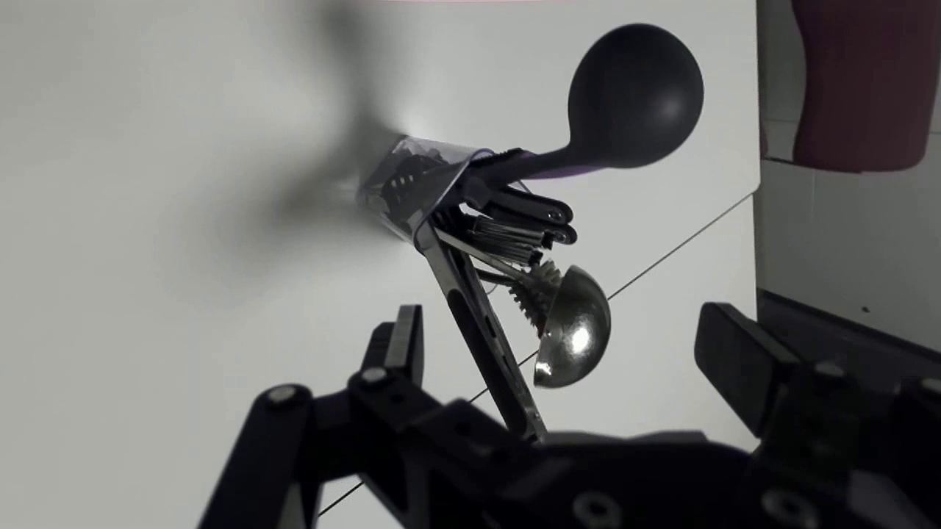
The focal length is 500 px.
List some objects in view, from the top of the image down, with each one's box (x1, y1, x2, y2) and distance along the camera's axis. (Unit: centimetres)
1. red chair: [791, 0, 941, 173], 111.8 cm
2. black ladle: [465, 24, 704, 192], 29.6 cm
3. metal ladle: [436, 230, 611, 388], 31.9 cm

